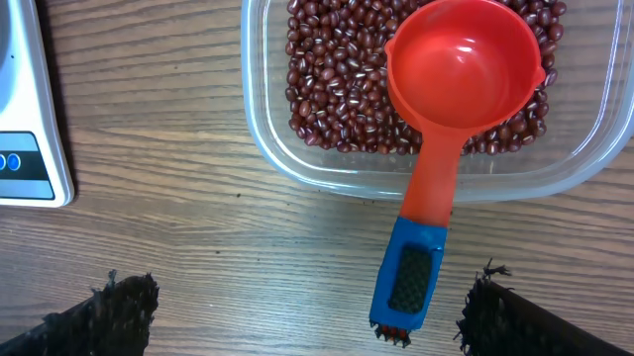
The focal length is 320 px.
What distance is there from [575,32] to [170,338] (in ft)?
1.200

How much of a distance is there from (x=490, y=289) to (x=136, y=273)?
277 millimetres

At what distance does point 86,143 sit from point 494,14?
0.289 m

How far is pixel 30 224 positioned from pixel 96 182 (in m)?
0.086

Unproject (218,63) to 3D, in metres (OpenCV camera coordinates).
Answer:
(-0.066, -0.078, 0.221)

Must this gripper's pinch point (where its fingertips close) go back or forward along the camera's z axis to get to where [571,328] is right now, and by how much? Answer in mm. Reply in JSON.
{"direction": "back", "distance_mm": 27}

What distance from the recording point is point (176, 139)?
23.9 cm

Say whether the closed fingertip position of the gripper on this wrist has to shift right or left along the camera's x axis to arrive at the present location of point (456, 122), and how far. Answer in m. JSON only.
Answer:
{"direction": "right", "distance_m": 0.063}

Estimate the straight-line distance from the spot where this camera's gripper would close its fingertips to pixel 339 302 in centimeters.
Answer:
15.9

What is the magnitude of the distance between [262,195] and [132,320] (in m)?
0.156

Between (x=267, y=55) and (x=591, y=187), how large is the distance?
8.06 inches

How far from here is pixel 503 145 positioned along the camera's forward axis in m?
0.166

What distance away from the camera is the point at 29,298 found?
0.985 feet

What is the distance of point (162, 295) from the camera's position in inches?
10.65

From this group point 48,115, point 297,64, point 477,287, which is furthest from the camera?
point 48,115

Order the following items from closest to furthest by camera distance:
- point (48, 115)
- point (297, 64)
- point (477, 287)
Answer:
point (477, 287) < point (297, 64) < point (48, 115)

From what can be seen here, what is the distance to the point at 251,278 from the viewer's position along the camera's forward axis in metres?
0.251

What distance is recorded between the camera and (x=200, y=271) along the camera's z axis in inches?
10.17

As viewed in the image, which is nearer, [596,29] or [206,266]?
[596,29]

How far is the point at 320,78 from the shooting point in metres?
0.174

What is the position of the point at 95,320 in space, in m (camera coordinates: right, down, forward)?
(-0.046, 0.031, 0.067)

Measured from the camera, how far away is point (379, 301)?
0.136m

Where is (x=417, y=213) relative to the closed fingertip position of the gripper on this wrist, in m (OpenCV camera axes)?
(0.044, -0.019, 0.040)

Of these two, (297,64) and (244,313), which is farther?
(244,313)

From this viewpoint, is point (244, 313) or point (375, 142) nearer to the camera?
point (375, 142)

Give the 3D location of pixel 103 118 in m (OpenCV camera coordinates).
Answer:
(-0.163, -0.045, 0.247)

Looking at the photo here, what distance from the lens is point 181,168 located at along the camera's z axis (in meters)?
0.243
